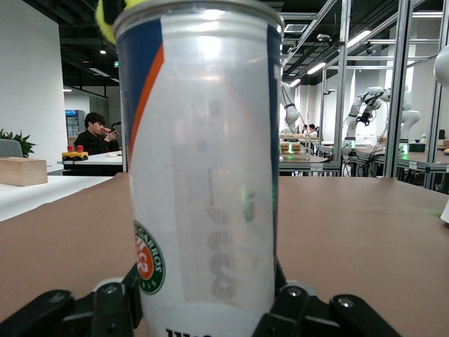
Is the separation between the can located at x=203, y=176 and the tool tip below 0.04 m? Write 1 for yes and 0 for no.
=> 0
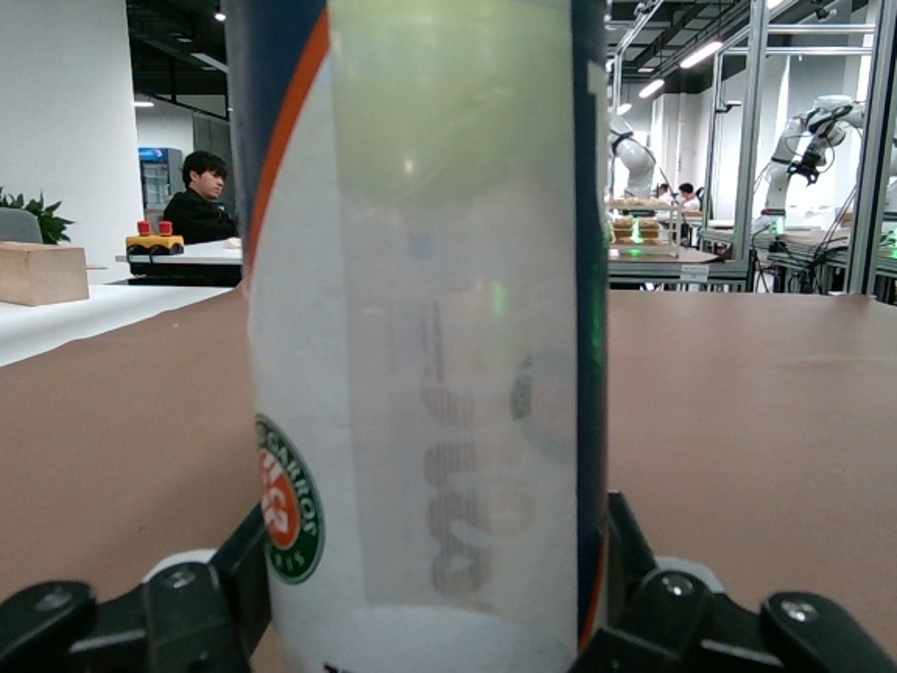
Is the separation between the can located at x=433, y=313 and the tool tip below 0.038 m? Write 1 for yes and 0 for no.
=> 0
